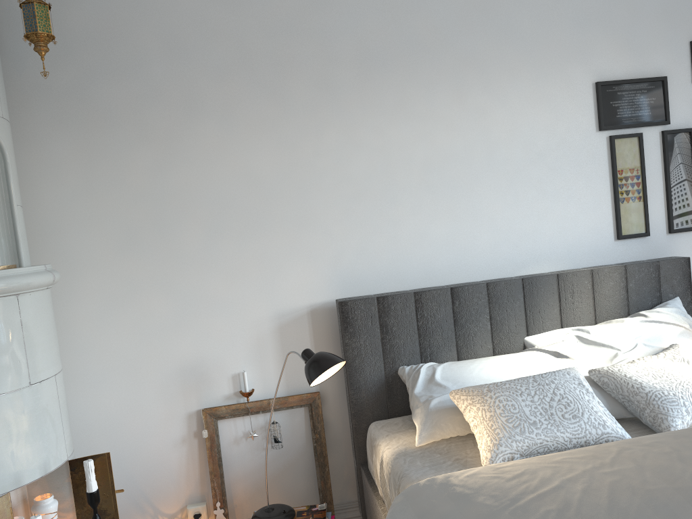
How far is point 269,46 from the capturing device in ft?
8.65

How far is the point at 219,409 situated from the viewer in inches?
105

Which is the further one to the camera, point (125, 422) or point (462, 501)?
point (125, 422)

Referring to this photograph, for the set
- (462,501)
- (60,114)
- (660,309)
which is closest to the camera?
(462,501)

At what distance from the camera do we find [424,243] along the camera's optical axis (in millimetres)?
2788

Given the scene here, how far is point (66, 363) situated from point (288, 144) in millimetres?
1354

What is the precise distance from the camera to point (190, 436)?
8.79 feet

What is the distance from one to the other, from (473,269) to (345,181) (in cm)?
73

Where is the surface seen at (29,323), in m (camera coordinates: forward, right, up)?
(2.04, -1.08, -0.18)

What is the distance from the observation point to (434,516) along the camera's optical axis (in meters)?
1.66

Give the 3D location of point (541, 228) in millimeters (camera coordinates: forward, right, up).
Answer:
(2867, 936, 200)

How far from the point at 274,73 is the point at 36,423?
66.4 inches

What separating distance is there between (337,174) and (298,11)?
0.74m

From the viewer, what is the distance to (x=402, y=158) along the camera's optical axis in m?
2.75

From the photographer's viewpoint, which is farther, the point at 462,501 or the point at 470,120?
the point at 470,120

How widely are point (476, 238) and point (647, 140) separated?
990 millimetres

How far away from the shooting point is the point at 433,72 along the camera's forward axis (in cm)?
275

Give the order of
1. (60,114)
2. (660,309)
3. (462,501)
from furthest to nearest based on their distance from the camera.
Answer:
(660,309) → (60,114) → (462,501)

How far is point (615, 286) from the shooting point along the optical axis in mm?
2761

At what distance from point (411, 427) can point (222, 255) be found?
3.60 ft

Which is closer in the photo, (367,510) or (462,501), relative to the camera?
(462,501)

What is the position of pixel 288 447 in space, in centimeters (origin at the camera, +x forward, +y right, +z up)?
(275, -26, -81)

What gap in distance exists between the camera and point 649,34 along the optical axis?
289cm
